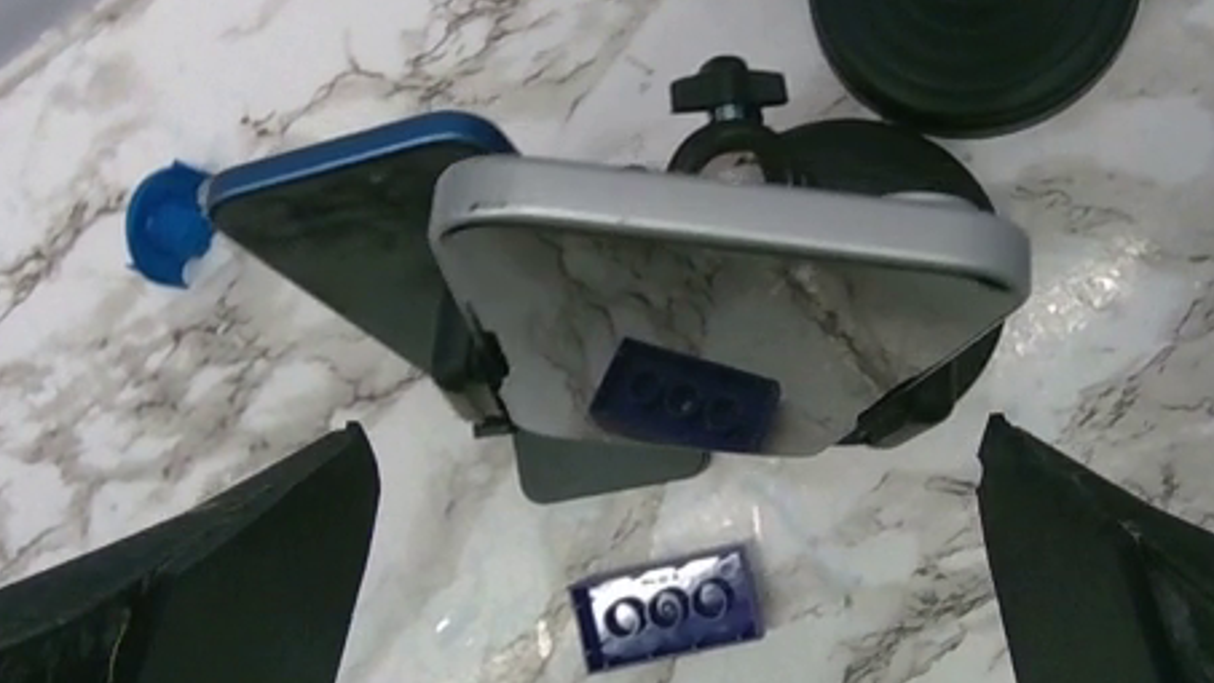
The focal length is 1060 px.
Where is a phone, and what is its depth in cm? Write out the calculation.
Position in the image: (832, 298)
Endpoints: (452, 289), (978, 340)
Span in pixels = √((978 - 452)² + (340 - 289)²) = 528 px
Physical span ≈ 7.0 cm
Depth = focal length · physical span / span in pixels = 1060 · 7.0 / 528 = 14.1 cm
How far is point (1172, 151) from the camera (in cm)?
35.0
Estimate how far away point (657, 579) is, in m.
0.367
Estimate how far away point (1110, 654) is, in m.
0.098
